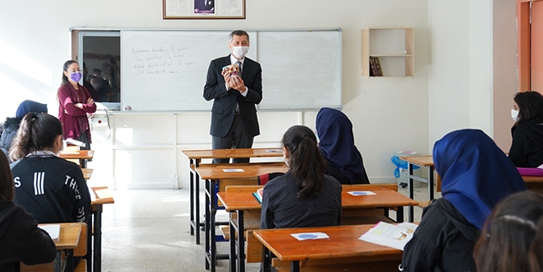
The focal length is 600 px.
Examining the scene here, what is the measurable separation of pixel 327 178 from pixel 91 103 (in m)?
4.02

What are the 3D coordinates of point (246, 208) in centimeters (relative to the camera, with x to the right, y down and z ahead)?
(-12, 35, 291)

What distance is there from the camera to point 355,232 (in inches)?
96.3

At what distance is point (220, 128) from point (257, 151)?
398 millimetres

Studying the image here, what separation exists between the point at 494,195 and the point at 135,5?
637 cm

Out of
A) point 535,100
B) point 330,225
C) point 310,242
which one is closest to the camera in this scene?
point 310,242

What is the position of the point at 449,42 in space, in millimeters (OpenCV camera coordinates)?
(2211, -1159, 7480)

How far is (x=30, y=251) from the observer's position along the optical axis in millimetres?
2047

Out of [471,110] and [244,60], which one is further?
[471,110]

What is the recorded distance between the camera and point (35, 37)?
731 cm

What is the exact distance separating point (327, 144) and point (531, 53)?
4645 mm

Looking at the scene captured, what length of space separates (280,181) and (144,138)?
202 inches

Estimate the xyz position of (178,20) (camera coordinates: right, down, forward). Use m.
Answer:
(-1.17, -1.45, 7.54)

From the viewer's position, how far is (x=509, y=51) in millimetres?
6492

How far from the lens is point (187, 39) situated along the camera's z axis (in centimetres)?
748

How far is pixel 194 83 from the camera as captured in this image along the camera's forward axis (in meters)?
7.52

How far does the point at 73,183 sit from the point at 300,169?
1.08m

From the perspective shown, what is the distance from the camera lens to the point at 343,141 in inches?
147

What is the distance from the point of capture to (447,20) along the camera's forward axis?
7.53m

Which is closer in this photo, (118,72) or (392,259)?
(392,259)

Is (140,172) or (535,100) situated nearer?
(535,100)

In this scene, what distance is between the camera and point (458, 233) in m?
1.89

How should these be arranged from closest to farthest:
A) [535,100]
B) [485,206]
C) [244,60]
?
[485,206] → [535,100] → [244,60]
